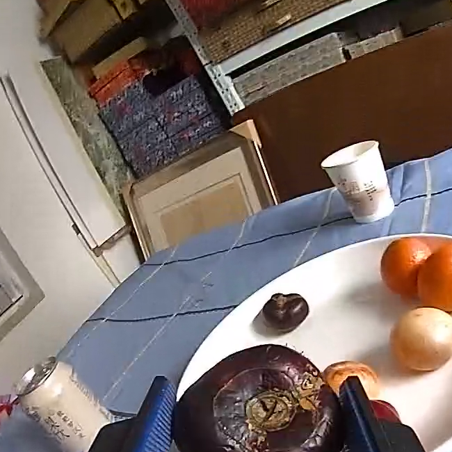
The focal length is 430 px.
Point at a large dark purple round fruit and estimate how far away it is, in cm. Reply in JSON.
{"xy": [260, 421], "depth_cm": 10.6}
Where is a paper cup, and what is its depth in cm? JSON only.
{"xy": [357, 184], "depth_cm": 48.4}
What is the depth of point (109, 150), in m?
1.733
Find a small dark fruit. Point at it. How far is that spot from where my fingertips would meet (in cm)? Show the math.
Where the fingertips would meet: pixel (262, 397), depth ≈ 12.9 cm
Small dark fruit: pixel (286, 311), depth ≈ 36.6 cm
Forward = object depth − fingertip depth = 36.6 − 12.9 = 23.7 cm
Right of the fingertips ≈ 2.2 cm
Down from the fingertips ≈ -0.9 cm
Distance = √(forward² + right² + down²) = √(23.7² + 2.2² + (-0.9)²) = 23.8 cm
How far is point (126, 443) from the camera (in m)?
0.087
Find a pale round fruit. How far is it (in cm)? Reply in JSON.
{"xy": [423, 339], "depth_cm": 24.7}
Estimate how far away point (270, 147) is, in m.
1.415
